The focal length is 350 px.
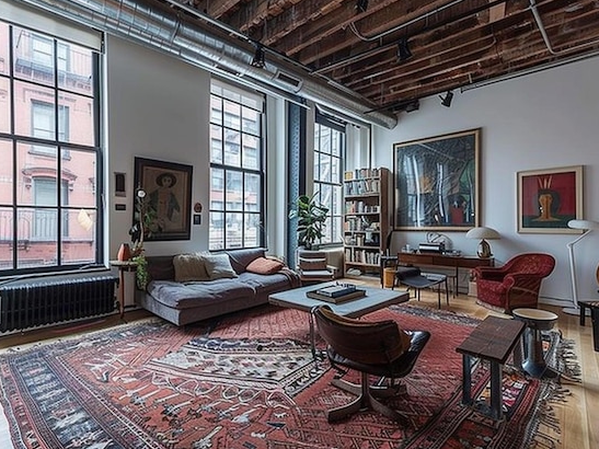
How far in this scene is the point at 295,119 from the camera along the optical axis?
22.0 feet

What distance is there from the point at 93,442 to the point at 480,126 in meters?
6.78

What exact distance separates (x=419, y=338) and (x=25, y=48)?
202 inches

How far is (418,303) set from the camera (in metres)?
5.40

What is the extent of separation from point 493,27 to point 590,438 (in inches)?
177

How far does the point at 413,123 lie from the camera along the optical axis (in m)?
7.09

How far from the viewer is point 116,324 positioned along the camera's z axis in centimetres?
419

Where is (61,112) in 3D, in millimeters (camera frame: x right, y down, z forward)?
(-2926, -1383, 4264)

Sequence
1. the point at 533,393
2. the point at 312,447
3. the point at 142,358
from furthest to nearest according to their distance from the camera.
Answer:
1. the point at 142,358
2. the point at 533,393
3. the point at 312,447

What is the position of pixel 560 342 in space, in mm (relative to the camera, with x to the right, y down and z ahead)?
(2770, 1251, 3785)

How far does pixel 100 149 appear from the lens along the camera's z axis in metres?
4.56

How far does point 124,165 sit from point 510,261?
5675 mm

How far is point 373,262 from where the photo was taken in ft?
23.6

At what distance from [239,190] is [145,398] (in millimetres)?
4243

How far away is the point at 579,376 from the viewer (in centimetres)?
298

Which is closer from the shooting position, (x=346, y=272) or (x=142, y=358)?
(x=142, y=358)

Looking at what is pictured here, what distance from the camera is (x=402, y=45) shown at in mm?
4187

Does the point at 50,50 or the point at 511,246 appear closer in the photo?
the point at 50,50

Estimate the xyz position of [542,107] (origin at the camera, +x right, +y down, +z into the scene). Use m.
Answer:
(3.84, -1.84, 5.60)

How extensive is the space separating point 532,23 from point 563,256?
334cm

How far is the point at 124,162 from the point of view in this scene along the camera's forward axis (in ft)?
15.3

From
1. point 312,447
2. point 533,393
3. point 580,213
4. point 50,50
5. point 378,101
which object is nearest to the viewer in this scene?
point 312,447

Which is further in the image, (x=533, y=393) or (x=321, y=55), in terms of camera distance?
(x=321, y=55)
